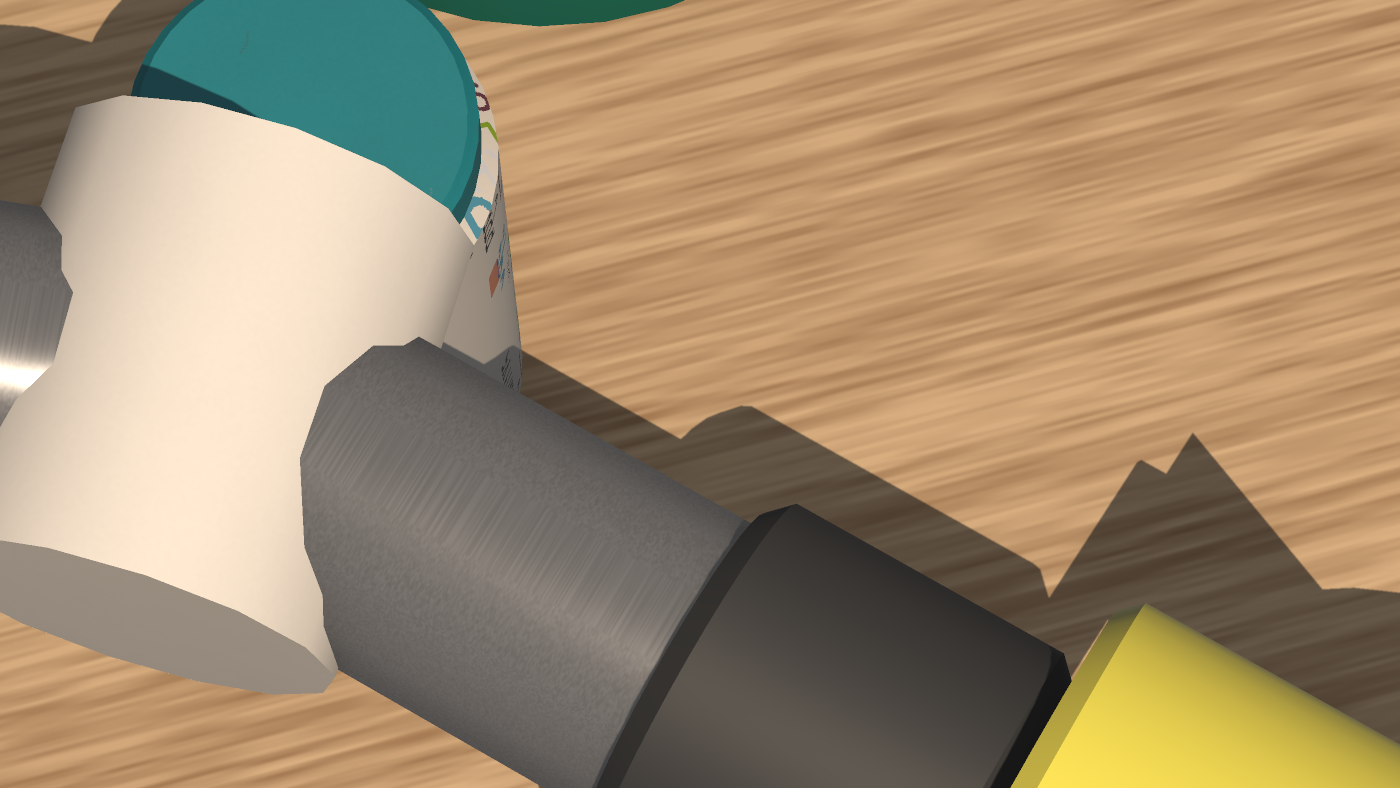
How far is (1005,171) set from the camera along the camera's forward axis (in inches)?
37.13

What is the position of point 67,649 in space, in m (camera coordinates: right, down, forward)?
(-0.132, 0.053, 0.911)

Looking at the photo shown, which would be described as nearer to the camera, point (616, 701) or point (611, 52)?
point (616, 701)

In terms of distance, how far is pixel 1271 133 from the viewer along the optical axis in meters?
0.95

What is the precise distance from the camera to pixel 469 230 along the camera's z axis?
79.7 cm

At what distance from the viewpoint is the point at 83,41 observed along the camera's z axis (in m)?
0.95

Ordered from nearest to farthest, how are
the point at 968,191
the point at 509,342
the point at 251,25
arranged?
the point at 251,25
the point at 509,342
the point at 968,191

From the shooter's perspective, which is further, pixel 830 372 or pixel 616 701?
pixel 830 372

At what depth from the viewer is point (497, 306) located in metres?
0.85

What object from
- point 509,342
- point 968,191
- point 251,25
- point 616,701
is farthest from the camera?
point 968,191

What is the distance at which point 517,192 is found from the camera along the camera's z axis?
3.088 ft

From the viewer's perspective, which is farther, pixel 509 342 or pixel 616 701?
pixel 509 342

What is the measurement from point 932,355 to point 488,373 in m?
0.11

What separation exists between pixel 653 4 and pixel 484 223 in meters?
0.16

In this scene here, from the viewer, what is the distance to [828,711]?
1.702ft

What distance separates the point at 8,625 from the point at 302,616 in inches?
15.46

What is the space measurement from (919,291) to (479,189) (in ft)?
0.53

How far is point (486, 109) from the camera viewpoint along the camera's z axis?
805 mm

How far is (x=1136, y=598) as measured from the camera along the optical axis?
3.002 feet

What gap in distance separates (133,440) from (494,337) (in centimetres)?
33.4

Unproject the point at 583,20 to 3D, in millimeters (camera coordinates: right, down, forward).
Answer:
(-25, -81, 951)

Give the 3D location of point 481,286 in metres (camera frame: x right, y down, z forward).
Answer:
(-0.041, -0.020, 0.822)

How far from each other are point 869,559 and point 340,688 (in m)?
0.39
